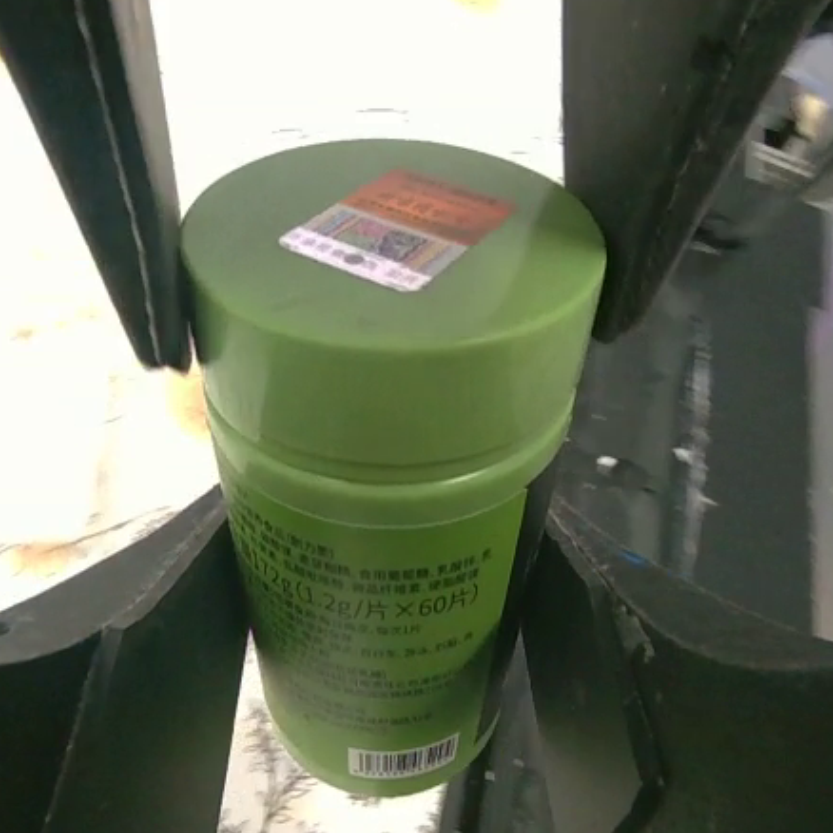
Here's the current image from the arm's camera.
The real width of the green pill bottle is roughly 43 mm.
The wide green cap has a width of 41 mm.
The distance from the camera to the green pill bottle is 75 mm.
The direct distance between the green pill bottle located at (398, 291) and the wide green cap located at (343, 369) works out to 10 mm.
